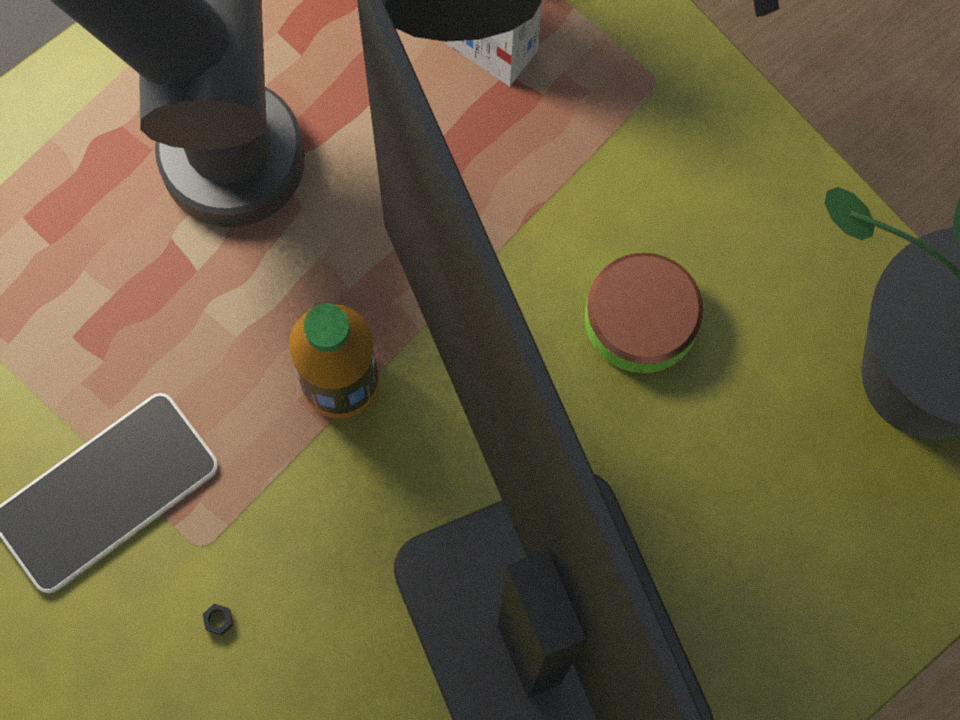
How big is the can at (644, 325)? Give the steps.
Physical size ~ 8.8 cm
Endpoints: (644, 253), (644, 372)
Size in the image = 372 - 253 = 119 px
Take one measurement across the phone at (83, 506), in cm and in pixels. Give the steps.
Physical size ~ 15.5 cm
Endpoints: (16, 557), (192, 427)
Size in the image = sqrt((192 - 16)**2 + (557 - 427)**2) = 219 px
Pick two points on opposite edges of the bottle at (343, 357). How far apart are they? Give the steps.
Physical size ~ 5.4 cm
Endpoints: (297, 373), (373, 348)
Size in the image = sqrt((373 - 297)**2 + (373 - 348)**2) = 80 px
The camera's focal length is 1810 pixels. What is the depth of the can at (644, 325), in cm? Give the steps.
Depth = focal length * physical size / size in the image = 1810 * 8.8 / 119 = 133.8 cm
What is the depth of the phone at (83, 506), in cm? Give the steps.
Depth = focal length * physical size / size in the image = 1810 * 15.5 / 219 = 128.1 cm
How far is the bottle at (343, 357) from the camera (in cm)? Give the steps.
Depth = focal length * physical size / size in the image = 1810 * 5.4 / 80 = 122.2 cm
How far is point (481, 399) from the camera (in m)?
1.067
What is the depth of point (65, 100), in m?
1.397
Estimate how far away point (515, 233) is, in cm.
137.1
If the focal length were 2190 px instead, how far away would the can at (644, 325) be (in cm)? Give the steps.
Depth = focal length * physical size / size in the image = 2190 * 8.8 / 119 = 161.9 cm
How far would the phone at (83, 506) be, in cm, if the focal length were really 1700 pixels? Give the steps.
Depth = focal length * physical size / size in the image = 1700 * 15.5 / 219 = 120.3 cm
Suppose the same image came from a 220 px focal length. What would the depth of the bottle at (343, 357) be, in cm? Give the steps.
Depth = focal length * physical size / size in the image = 220 * 5.4 / 80 = 14.8 cm
